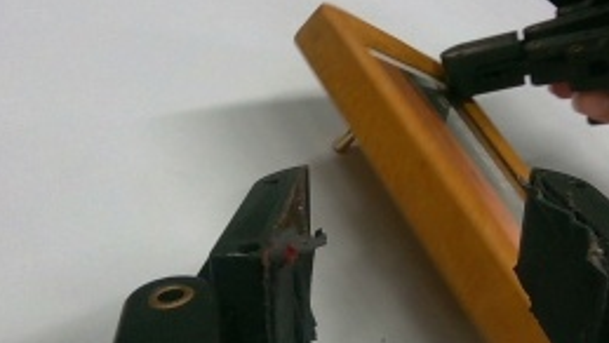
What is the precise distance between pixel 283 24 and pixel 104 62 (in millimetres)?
117

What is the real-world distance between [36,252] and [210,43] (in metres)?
0.153

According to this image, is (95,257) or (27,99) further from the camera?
(27,99)

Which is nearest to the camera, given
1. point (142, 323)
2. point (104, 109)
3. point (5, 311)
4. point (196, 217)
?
point (142, 323)

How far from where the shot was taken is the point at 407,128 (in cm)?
17.5

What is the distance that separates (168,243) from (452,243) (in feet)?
0.354

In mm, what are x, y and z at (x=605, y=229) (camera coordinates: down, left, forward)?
(9, -47, 74)

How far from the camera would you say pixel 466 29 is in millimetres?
413

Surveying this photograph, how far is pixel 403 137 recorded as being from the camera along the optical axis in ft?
0.576

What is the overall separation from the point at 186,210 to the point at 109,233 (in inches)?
1.20

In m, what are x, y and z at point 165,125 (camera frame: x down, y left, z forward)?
(-0.021, 0.062, 0.245)

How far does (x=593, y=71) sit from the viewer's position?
213 mm

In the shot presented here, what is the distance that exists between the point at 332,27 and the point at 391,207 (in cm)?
9.5

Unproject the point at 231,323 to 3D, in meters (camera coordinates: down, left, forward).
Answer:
(0.022, 0.010, 0.077)

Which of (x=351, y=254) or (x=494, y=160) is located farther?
(x=494, y=160)

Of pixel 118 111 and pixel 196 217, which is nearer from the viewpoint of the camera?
pixel 196 217

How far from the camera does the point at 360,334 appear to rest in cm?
19.7

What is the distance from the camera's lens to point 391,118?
0.179 metres

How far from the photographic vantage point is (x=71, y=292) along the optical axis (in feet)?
0.593

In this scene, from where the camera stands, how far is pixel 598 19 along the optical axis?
236 millimetres

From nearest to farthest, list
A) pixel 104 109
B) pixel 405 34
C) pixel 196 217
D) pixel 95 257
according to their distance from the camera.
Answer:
pixel 95 257, pixel 196 217, pixel 104 109, pixel 405 34

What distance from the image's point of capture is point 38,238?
191 mm

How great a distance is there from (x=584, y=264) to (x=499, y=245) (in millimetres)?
87
